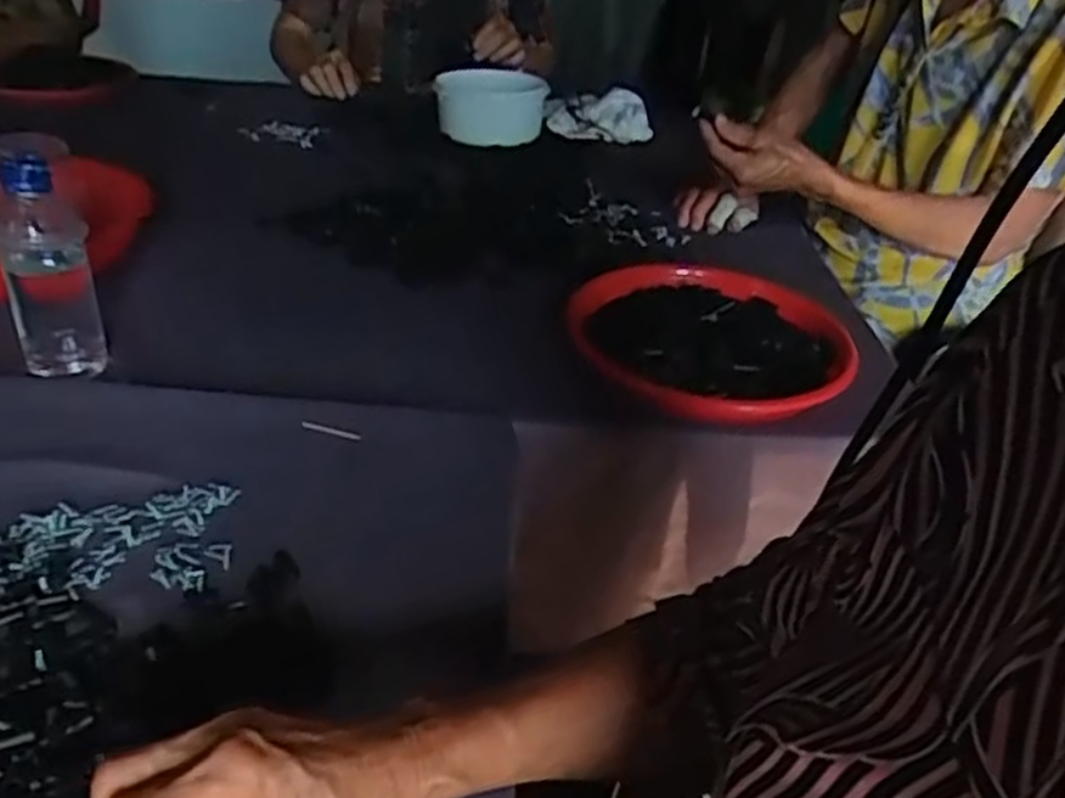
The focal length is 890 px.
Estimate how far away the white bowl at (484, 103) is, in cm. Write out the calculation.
Opposite edges: (433, 89), (550, 89)
Physical span: about 16.3 cm
Span in the image = 550 - 433 = 117 px
Depth = focal length * physical span / span in the image = 890 * 16.3 / 117 = 124.0 cm
